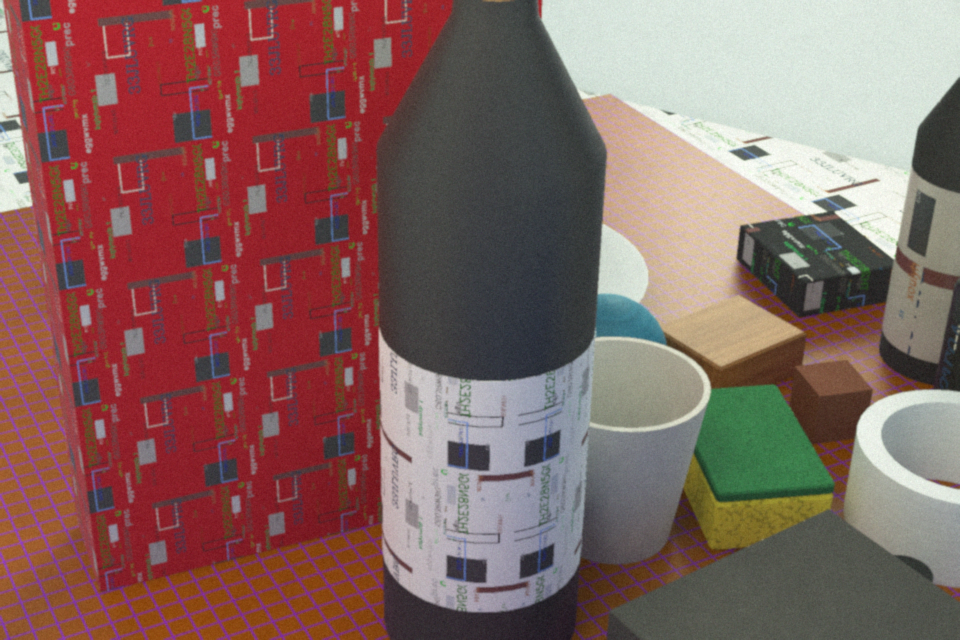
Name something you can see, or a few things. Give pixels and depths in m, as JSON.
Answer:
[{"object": "block", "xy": [738, 343], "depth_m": 0.854}, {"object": "cube", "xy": [829, 400], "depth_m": 0.807}]

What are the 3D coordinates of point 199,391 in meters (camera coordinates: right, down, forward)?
(-0.124, 0.032, 0.673)

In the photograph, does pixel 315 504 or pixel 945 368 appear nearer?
pixel 315 504

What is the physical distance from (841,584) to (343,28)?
31.5 centimetres

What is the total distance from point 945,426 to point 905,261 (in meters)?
0.119

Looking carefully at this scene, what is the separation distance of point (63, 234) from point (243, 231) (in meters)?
0.075

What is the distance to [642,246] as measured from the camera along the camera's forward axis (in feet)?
3.335

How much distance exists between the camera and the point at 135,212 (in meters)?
0.620

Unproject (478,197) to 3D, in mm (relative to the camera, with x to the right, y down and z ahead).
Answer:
(-1, -44, 541)

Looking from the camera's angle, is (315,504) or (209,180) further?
(315,504)

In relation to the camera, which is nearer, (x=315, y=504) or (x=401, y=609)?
(x=401, y=609)

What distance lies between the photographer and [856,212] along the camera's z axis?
10.576 feet

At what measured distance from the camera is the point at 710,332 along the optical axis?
0.864 m

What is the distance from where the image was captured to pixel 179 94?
60.3cm

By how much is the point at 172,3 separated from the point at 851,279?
0.504 meters

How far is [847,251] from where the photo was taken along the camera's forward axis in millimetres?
959

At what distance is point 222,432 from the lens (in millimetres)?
688

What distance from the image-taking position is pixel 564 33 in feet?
12.326
